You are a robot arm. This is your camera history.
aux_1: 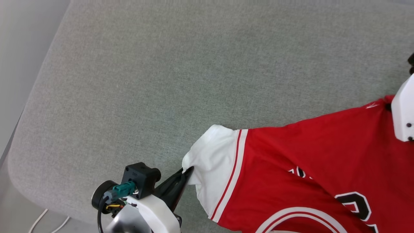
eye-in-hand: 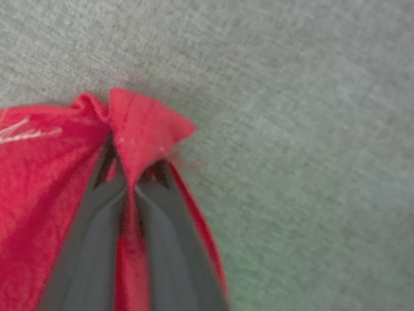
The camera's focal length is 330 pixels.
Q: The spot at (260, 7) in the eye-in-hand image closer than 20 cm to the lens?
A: Yes.
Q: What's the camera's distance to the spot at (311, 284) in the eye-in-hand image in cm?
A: 11.9 cm.
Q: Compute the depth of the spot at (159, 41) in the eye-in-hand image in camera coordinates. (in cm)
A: 8.9 cm.
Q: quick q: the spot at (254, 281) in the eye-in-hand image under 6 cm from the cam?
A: No.
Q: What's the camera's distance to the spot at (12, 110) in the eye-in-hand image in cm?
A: 8.3 cm.
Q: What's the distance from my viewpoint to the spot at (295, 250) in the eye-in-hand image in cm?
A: 11.5 cm.
